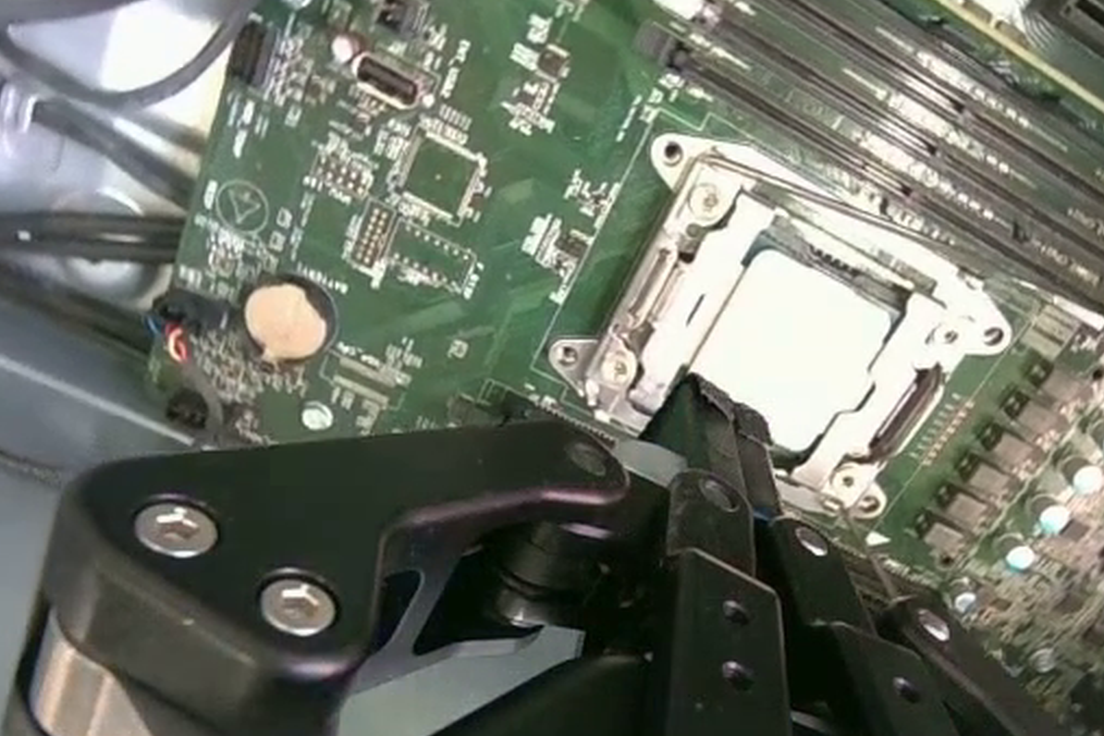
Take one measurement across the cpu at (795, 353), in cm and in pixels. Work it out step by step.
Real size ≈ 4.3 cm
Edges: (723, 311), (862, 393)
Size in the image = √((862 - 723)² + (393 - 311)²) = 161 px
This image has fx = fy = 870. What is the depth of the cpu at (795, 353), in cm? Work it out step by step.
Distance = focal length × real size / size in the image = 870 × 4.3 / 161 = 23.2 cm
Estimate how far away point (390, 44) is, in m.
0.183
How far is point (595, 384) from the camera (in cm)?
22.5
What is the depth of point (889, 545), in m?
0.254
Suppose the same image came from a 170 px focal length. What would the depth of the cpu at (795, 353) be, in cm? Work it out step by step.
Distance = focal length × real size / size in the image = 170 × 4.3 / 161 = 4.5 cm
